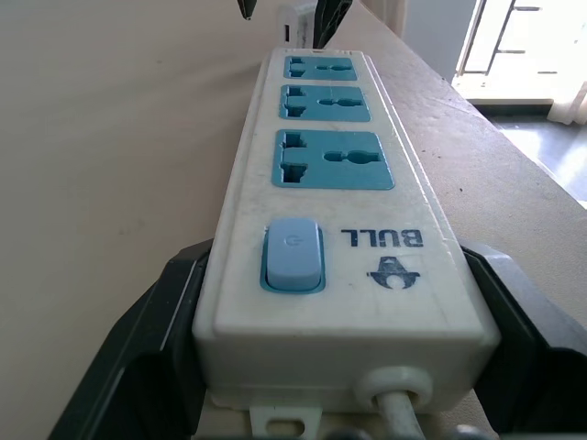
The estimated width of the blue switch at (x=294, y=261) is one centimetre.
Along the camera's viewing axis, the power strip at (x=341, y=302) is seven centimetres out.
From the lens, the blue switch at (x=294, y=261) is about seven centimetres away.
